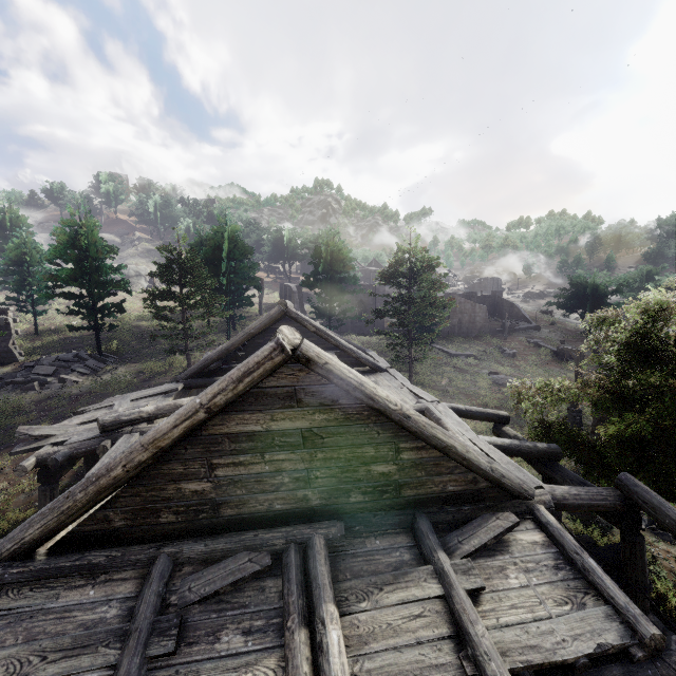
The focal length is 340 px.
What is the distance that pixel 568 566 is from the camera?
5.25m

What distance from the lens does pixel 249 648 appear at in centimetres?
408

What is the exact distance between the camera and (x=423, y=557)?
5250mm

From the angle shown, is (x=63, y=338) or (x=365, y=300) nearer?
(x=63, y=338)

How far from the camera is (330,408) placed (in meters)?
5.34

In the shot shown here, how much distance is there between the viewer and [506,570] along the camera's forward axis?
5.13 m

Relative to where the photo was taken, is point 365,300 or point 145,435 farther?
point 365,300

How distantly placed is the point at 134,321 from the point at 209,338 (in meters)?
10.4

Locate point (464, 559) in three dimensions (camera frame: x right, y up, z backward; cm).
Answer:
(191, -335, -511)

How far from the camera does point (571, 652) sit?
163 inches

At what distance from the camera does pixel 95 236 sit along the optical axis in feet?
78.2

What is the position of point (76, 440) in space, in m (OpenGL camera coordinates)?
(-7.00, -2.76, -9.05)

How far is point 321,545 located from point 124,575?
9.30 ft

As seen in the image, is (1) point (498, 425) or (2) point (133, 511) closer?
(2) point (133, 511)

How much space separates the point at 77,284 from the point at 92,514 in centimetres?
2531

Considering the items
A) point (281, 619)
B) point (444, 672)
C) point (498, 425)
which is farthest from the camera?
point (498, 425)

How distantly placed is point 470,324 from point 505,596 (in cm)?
4641

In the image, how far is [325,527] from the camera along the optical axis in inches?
213

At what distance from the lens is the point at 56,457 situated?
27.9 feet

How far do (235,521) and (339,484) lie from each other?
1.77 meters

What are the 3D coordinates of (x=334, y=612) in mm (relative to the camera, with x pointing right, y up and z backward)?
(-47, -3507, -4324)

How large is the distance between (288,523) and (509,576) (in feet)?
11.3

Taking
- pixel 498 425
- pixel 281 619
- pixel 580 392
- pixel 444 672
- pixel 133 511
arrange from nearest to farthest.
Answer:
pixel 444 672 < pixel 281 619 < pixel 133 511 < pixel 580 392 < pixel 498 425
